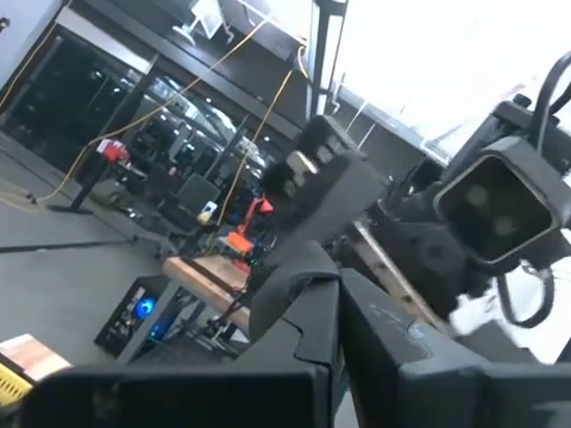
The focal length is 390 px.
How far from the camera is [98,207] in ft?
15.873

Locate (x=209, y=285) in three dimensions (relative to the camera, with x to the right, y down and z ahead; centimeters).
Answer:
(-35.8, 34.4, 185.3)

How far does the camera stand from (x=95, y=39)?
16.605ft

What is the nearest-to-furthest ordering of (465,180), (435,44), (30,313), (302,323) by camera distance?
(302,323), (465,180), (30,313), (435,44)

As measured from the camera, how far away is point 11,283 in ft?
8.054

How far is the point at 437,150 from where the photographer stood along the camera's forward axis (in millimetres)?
4698

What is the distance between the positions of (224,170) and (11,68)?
2.901 meters

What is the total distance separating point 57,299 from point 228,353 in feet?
3.925

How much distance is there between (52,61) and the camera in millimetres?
5045

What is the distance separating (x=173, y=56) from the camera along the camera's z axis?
5.031m

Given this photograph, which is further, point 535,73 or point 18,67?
point 18,67

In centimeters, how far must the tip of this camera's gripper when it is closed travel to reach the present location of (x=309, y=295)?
2.5

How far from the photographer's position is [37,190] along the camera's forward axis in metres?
4.329

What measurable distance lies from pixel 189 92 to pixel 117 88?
911 millimetres

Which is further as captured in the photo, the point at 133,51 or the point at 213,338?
the point at 133,51

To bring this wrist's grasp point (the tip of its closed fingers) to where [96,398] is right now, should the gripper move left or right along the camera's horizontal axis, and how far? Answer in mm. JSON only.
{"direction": "left", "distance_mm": 33}

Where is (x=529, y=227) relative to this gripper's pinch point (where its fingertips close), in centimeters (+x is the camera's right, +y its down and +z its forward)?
(9.4, -1.4, 5.8)

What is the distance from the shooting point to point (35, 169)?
477.8cm

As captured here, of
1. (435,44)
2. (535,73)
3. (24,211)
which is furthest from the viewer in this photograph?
(24,211)

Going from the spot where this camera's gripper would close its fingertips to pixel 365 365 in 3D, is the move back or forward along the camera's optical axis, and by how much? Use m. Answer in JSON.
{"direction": "back", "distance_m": 0.033}

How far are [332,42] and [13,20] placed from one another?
4.248 m

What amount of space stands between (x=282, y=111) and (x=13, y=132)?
3383mm

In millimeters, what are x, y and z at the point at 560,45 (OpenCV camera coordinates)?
(1773, -1084, 2378)

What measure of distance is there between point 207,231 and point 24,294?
2114 millimetres

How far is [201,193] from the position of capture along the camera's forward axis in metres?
4.599

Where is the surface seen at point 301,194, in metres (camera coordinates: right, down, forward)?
(0.008, -0.009, 0.188)

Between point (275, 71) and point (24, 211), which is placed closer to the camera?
point (24, 211)
